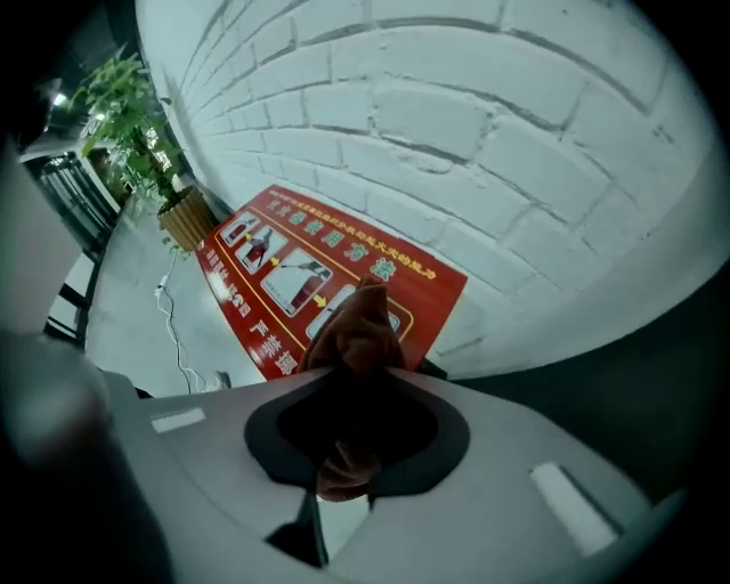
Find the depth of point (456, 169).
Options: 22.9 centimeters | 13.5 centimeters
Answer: 13.5 centimeters
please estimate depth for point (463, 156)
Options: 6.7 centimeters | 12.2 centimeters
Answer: 12.2 centimeters
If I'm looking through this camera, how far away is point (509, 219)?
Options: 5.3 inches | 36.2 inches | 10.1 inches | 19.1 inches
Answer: 5.3 inches
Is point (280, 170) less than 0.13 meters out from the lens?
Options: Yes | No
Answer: No
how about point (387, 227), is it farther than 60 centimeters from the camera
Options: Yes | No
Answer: No
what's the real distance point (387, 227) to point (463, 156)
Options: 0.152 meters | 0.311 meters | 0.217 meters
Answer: 0.152 meters
